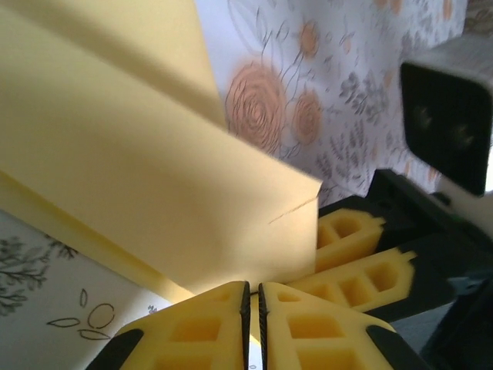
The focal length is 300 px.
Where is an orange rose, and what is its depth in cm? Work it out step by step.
Location: (306, 117)
Edge pixels: (307, 91), (307, 144)
Size in the image = 144 - 91 = 53 px
Real size ≈ 2.7 cm
Distance from the camera = focal length × real size / size in the image = 300 × 2.7 / 53 = 15.3 cm
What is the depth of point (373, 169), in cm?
25.5
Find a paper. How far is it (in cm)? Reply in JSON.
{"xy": [209, 211], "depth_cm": 9.6}
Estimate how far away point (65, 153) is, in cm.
6.7
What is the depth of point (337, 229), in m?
0.132
